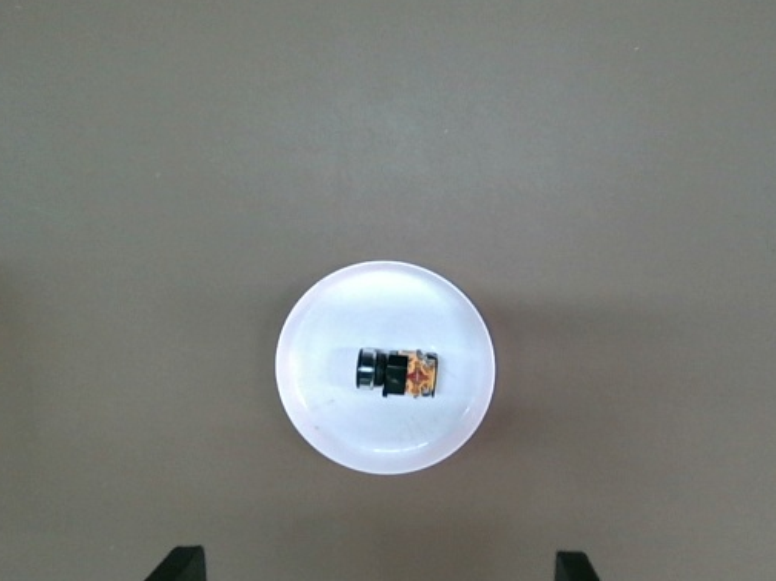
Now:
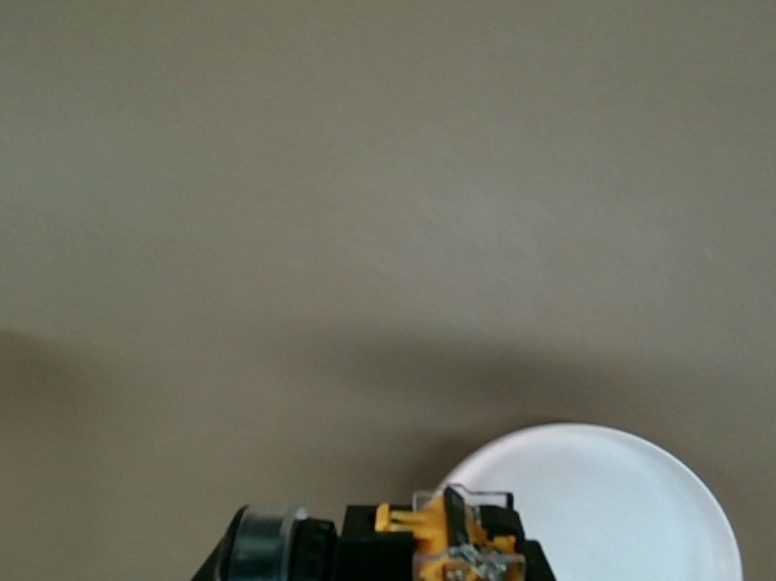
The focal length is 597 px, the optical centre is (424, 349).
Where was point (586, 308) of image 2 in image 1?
[371, 181]
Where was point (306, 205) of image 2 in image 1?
[160, 131]
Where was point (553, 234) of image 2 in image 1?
[340, 131]
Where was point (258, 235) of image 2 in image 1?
[129, 158]
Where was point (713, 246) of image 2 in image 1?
[450, 126]
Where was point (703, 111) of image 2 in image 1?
[428, 30]
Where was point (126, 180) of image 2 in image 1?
[17, 127]
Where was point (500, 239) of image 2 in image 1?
[303, 139]
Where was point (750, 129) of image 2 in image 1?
[462, 40]
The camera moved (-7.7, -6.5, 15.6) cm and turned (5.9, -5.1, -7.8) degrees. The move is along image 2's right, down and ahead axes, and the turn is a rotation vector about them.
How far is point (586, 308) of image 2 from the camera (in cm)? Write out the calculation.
Same point in image 1: (371, 181)
Lens distortion: small
Corrected for the turn = (371, 181) rotated by (-5.9, 5.1, 7.8) degrees = (443, 244)
Shift in x = 443 - 586 = -143 px
Pixels from centre = 443 - 424 = 19 px
Depth = (focal length * move right - pixels from centre * move ahead) / shift = (597 * (-7.7) - 19 * 15.6) / (-143) = (-4596.9 - 296.4) / (-143) = -4893.3 / (-143) = 34.2 cm
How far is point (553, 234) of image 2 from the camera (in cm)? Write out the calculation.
Same point in image 1: (340, 131)
Lens distortion: small
Corrected for the turn = (340, 131) rotated by (-5.9, 5.1, 7.8) degrees = (420, 194)
Shift in x = 420 - 553 = -133 px
Pixels from centre = 420 - 424 = -4 px
Depth = (focal length * move right - pixels from centre * move ahead) / shift = (597 * (-7.7) - (-4) * 15.6) / (-133) = (-4596.9 - (-62.4)) / (-133) = -4534.5 / (-133) = 34.1 cm
